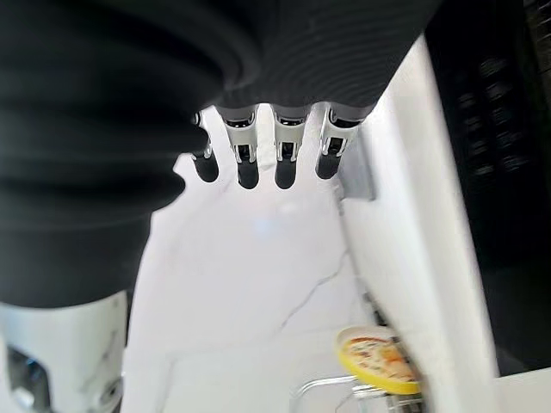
1. From the camera's point of view, which is nearer: the spot at pixel (161, 218) or the spot at pixel (360, 84)?
the spot at pixel (360, 84)
2. When you look at this photo, can you tell me which of the two, the spot at pixel (29, 20) or the spot at pixel (207, 296), is positioned farther away from the camera that took it?
the spot at pixel (207, 296)
3. Distance of the spot at pixel (289, 251) from the lens?
855 mm
4. From where this photo was taken, how far away is the spot at pixel (300, 118)?
119 mm
5. At what distance from the camera does the spot at pixel (99, 348) appear?
62 mm
